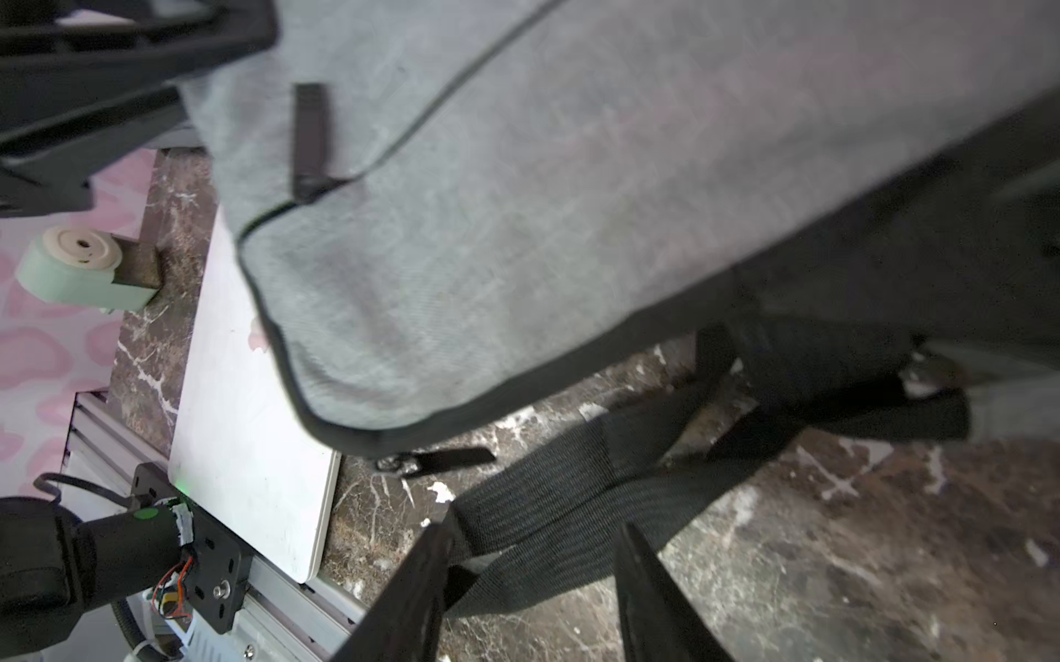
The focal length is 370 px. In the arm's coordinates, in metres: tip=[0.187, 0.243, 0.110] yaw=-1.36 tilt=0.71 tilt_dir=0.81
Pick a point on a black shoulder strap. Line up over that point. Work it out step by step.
Black shoulder strap: at (573, 497)
Where the gripper would land: (614, 464)
Gap right in the image ≈ -0.021 m
Gap up in the image ≈ -0.018 m
Image right, in the arm's axes = (cos(yaw), sin(yaw)) = (cos(-1.36), sin(-1.36)) = (0.209, -0.978)
Image up, in the arm's axes = (-sin(yaw), cos(yaw)) = (0.978, 0.209)
Move = gap right × image right + gap up × image up = -0.021 × (0.209, -0.978) + (-0.018) × (0.978, 0.209) = (-0.022, 0.017) m
Target = tip + move = (0.187, 0.243) + (-0.022, 0.017) = (0.165, 0.260) m
Length of the move = √((-0.022)² + 0.017²) = 0.028 m
Lined up to begin with (within 0.02 m)? 0.028 ≥ 0.02, so no
